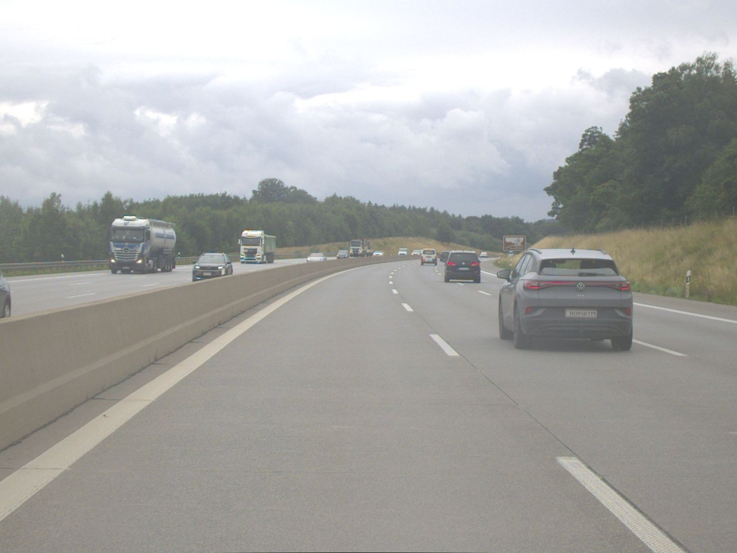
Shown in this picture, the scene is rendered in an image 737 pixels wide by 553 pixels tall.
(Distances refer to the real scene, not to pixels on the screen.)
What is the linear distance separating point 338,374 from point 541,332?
195 inches

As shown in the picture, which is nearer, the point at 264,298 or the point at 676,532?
the point at 676,532

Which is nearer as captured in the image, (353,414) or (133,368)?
(353,414)

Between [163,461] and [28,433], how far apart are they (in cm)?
132

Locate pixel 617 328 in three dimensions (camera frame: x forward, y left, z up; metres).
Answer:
(22.73, -3.58, -0.74)

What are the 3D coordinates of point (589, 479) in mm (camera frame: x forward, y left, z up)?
(10763, -1502, -1371)

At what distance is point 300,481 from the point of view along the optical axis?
34.4 feet

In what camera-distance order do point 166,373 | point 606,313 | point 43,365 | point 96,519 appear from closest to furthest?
point 96,519 < point 43,365 < point 166,373 < point 606,313

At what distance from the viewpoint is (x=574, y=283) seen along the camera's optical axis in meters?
22.9

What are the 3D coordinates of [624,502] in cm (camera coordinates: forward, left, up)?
(984, -159, -139)

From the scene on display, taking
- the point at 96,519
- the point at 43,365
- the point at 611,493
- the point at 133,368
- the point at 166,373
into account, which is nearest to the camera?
the point at 96,519

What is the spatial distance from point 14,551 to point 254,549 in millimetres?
1219

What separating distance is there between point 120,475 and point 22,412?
5.83ft

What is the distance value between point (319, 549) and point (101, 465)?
3.33 m

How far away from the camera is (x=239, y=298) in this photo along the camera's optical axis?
1362 inches

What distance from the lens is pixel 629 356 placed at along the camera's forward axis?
2384 centimetres

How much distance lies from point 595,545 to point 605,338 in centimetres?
1468

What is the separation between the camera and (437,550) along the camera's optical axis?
320 inches

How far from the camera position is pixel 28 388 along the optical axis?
12695mm

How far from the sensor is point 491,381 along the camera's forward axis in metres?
18.8

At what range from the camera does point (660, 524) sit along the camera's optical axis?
361 inches

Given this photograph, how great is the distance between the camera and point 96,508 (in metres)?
9.31

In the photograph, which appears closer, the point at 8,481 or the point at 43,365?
the point at 8,481
